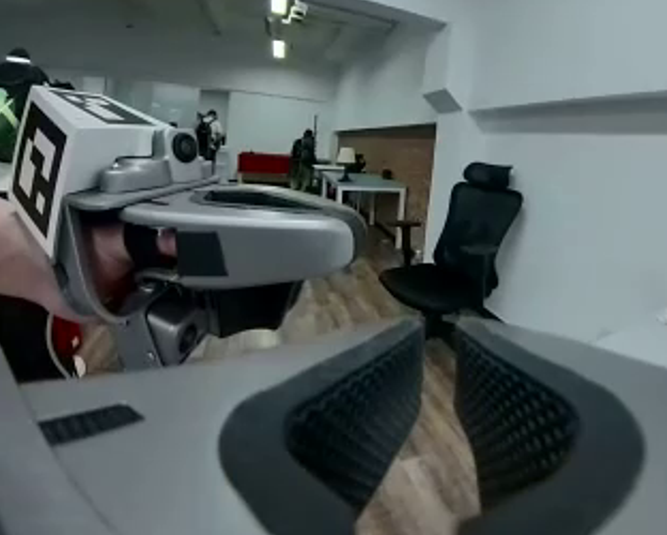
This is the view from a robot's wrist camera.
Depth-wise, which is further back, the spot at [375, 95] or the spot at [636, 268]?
The spot at [375, 95] is further.
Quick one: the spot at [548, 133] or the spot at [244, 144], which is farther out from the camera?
My answer is the spot at [244, 144].
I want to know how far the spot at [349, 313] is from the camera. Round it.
Its depth is about 2.4 m.
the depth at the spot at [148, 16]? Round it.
Close to 4.2 m.
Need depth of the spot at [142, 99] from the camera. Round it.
Roughly 4.9 m from the viewpoint.
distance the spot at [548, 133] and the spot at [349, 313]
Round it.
About 1.8 m apart.
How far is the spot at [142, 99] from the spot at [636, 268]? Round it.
Just about 6.6 m.
